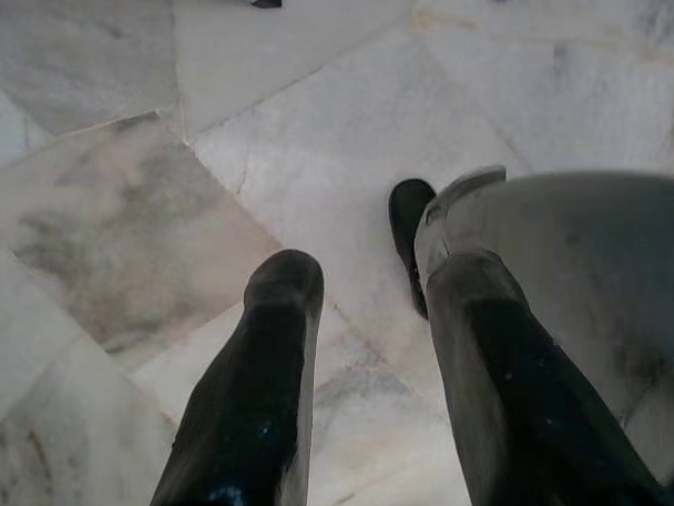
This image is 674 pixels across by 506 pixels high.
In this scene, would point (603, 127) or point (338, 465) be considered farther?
point (338, 465)

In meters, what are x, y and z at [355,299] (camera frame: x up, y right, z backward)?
(-0.063, 0.025, -0.596)

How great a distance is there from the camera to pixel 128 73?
22.55 inches

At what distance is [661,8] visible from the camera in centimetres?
52.9

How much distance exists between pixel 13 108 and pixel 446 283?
0.70 metres

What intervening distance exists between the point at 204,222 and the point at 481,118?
38.2cm

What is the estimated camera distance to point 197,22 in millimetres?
560

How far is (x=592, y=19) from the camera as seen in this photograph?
0.54 m

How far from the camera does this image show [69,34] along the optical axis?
0.57m

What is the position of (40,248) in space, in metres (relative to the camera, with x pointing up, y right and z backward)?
(0.006, -0.408, -0.612)

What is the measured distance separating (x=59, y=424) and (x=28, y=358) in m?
0.10

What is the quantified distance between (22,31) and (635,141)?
0.79 meters

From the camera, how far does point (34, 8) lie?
0.57 m

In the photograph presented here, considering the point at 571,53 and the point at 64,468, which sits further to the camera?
the point at 64,468

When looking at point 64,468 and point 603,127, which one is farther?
point 64,468

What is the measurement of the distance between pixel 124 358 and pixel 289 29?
0.49m

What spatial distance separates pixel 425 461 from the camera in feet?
2.03

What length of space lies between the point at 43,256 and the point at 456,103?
589mm

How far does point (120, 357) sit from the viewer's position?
2.042ft

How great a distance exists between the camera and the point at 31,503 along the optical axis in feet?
2.18

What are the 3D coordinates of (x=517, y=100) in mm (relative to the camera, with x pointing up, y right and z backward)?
(190, 226, -554)
